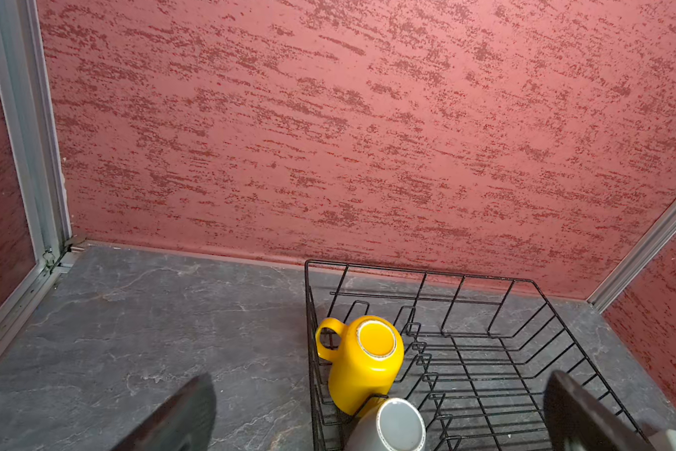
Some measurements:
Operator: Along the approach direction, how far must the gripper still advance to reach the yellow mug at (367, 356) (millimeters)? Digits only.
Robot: 209
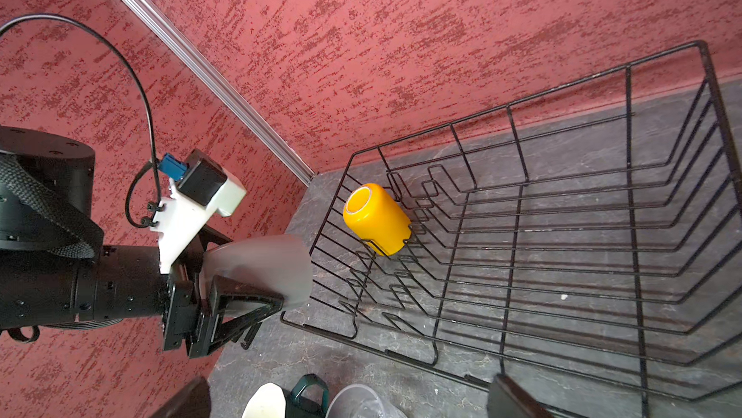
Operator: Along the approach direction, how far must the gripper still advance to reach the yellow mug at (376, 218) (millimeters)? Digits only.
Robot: 338
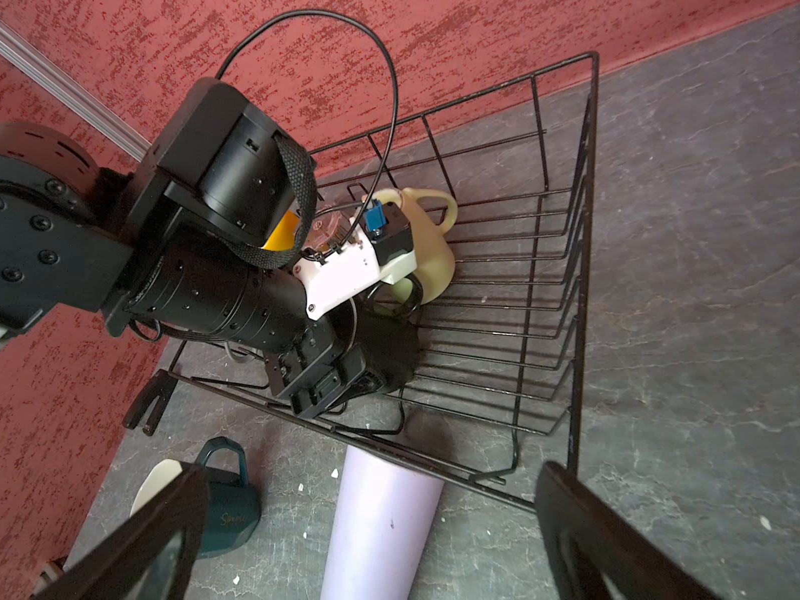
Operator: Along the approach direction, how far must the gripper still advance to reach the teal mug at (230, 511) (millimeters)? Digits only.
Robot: 159
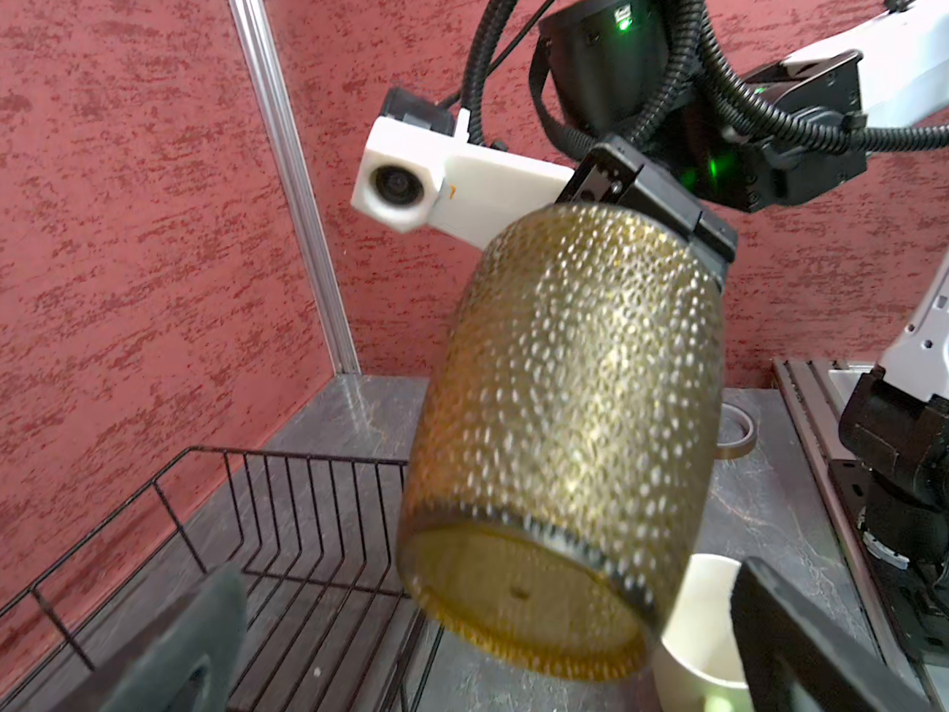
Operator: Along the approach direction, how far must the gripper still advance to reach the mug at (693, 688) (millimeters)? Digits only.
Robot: 93
